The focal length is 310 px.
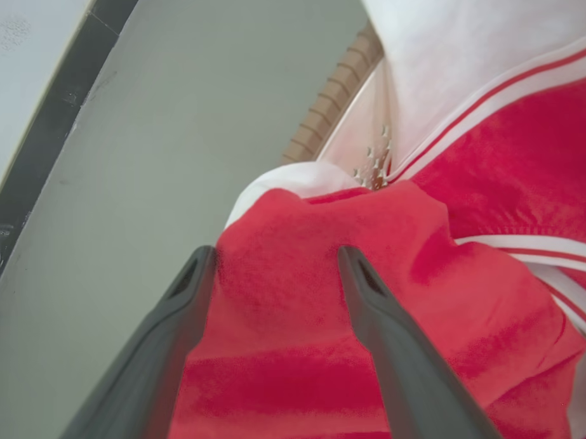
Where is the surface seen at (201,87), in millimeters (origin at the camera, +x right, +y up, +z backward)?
(-110, 159, -367)

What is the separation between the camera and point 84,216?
0.40 metres

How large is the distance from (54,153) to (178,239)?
10.30 inches

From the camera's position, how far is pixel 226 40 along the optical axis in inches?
14.33

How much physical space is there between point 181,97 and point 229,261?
340 millimetres

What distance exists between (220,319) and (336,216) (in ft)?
0.17

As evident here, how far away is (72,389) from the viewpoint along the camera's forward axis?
1.224 feet

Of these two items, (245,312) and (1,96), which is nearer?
(245,312)

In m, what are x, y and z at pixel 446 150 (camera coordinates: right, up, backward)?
(0.085, 0.039, -0.173)

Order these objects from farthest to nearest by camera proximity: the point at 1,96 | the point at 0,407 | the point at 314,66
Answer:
the point at 0,407
the point at 1,96
the point at 314,66

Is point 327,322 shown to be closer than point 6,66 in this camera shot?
Yes

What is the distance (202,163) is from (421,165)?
9.84 inches

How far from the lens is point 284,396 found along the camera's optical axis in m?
0.11

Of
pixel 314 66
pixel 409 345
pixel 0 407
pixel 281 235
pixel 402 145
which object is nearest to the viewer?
pixel 409 345

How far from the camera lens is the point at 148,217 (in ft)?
1.21

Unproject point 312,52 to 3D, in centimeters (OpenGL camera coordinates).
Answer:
(2.1, 17.6, -32.4)

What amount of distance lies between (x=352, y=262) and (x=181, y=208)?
29.8 centimetres

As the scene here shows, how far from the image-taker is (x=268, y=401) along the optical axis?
0.362 ft

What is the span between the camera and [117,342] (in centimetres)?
35.8

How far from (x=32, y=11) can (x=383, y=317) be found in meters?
0.50

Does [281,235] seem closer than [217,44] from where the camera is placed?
Yes

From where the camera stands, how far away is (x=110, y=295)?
37.1 centimetres

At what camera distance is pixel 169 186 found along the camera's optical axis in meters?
0.36
